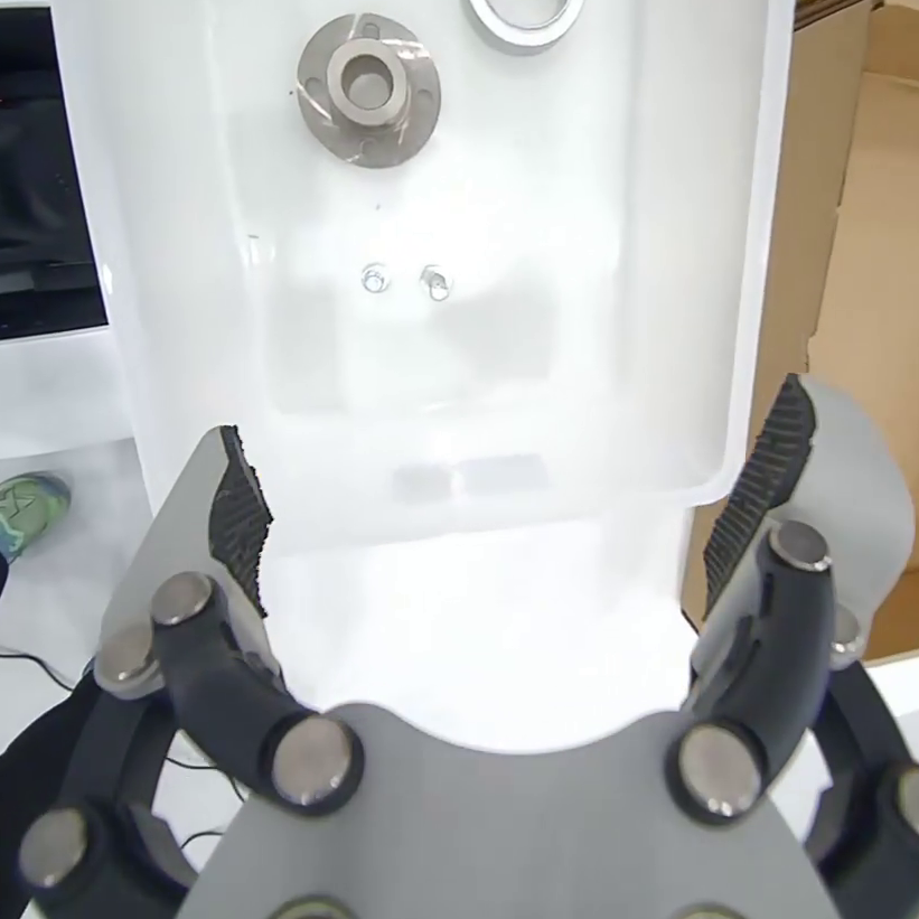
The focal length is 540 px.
Query: 4 inches: is the round metal flange seen at (366, 132) wider than that? Return JSON.
Result: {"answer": false}
Query: Find the depth of the small bolt seen at (437, 280). (Unit: inches) Return JSON.
Result: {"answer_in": 9.8}
Query: distance from the small bolt seen at (437, 280) to the round metal flange seen at (366, 132)? (Unit: inches) Return JSON.
Result: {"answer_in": 2.6}
